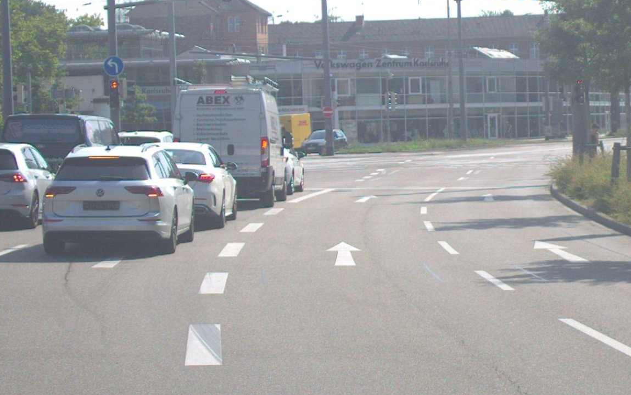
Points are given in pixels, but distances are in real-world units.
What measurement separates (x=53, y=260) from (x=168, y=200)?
1.76m

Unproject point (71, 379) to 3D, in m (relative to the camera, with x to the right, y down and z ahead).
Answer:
(-1.56, 1.15, 12.14)

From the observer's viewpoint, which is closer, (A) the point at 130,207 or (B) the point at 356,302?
(B) the point at 356,302

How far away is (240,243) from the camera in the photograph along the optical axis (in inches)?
1065

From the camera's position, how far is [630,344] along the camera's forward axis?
13.6 metres

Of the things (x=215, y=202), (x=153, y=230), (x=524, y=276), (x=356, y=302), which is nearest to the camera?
(x=356, y=302)

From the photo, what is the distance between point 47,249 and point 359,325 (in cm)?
1126

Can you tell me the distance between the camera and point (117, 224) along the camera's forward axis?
80.0ft

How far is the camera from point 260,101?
3919 centimetres

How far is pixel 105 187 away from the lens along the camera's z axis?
24397 millimetres

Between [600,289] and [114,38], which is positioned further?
[114,38]

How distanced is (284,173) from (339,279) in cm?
1881

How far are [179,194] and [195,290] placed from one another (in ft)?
18.6

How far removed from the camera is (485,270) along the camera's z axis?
21.5 m

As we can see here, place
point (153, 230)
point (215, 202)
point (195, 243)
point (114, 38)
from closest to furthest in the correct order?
point (153, 230), point (195, 243), point (215, 202), point (114, 38)

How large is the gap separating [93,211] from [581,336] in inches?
444

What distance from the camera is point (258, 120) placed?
39201 millimetres

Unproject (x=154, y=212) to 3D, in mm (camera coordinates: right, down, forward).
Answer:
(-2081, 184, 24480)

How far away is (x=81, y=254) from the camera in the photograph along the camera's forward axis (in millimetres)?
24886

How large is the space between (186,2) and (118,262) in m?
32.9

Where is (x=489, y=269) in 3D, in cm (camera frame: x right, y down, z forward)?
(202, 82, 2173)

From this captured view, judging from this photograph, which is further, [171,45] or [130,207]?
[171,45]

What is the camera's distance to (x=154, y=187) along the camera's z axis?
24482mm
